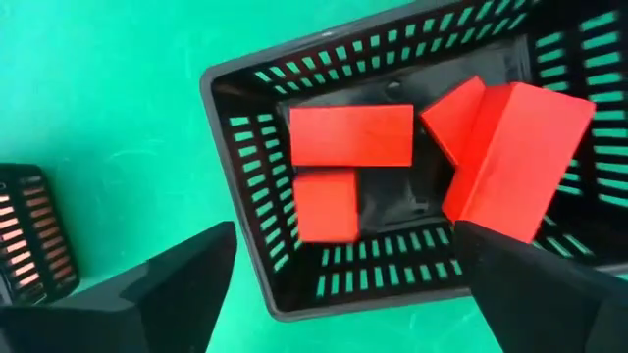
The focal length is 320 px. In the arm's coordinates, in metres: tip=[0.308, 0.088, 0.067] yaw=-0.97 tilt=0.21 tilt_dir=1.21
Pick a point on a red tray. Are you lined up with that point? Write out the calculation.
Red tray: pixel (391, 204)
Going straight down, the gripper lands at: (349, 203)
Offset right in the image ≈ 0.024 m
Offset up in the image ≈ -0.008 m
Image right, in the arm's axes = (cos(yaw), sin(yaw)) = (cos(-0.97), sin(-0.97)) = (0.565, -0.825)
Image up, in the arm's axes = (-sin(yaw), cos(yaw)) = (0.825, 0.565)
Move = offset right × image right + offset up × image up = 0.024 × (0.565, -0.825) + (-0.008) × (0.825, 0.565) = (0.007, -0.024) m
New position = tip + move = (0.308, 0.088) + (0.007, -0.024) = (0.315, 0.064) m
Length of the move = √(0.007² + (-0.024)²) = 0.025 m
Lined up (within 0.02 m)? 0.025 ≥ 0.02, so no
